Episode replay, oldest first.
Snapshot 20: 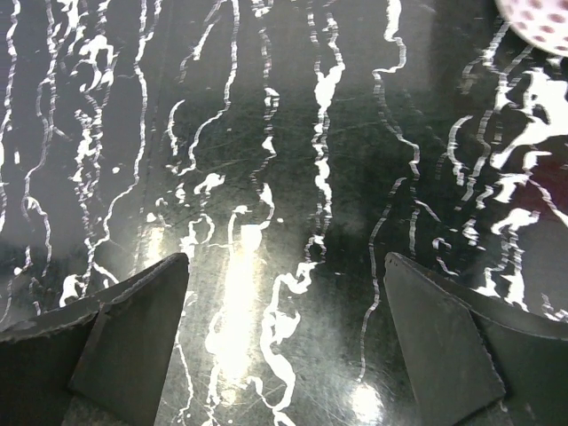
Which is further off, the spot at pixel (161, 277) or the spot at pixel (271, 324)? the spot at pixel (271, 324)
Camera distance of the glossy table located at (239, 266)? 234 mm
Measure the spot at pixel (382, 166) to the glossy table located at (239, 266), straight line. 113 mm
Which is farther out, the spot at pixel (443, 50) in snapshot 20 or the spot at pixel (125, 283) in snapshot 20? the spot at pixel (443, 50) in snapshot 20
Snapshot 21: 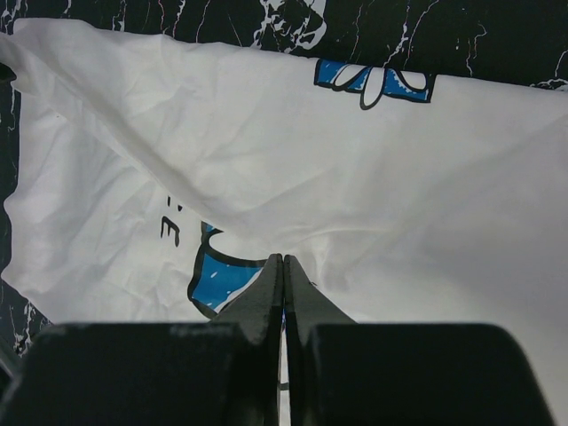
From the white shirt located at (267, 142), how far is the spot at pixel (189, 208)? 94 mm
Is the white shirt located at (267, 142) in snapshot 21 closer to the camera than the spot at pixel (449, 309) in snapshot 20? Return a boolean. false
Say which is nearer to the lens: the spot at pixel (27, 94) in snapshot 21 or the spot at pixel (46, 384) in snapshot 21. the spot at pixel (46, 384) in snapshot 21
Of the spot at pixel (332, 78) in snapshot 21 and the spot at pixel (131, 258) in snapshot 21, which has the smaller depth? the spot at pixel (332, 78) in snapshot 21
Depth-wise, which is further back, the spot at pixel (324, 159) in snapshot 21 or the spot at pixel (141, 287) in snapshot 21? the spot at pixel (141, 287) in snapshot 21
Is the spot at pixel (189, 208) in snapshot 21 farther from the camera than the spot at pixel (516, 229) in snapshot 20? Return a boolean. true
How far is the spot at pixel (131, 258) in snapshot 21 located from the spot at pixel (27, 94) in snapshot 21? 246 mm
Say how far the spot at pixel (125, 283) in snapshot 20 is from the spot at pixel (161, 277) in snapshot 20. 13 mm
